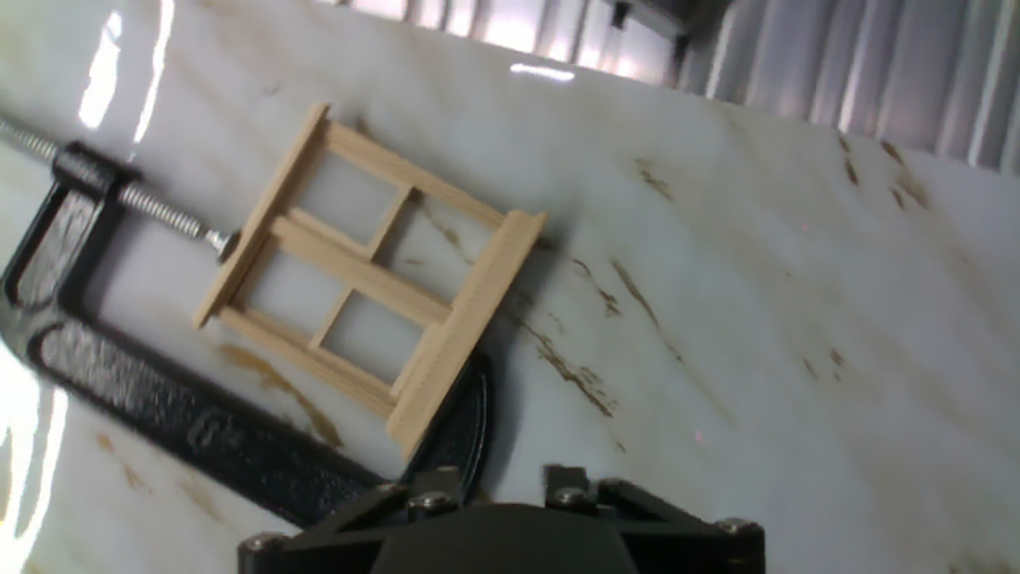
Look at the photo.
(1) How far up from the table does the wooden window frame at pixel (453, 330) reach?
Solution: 23 mm.
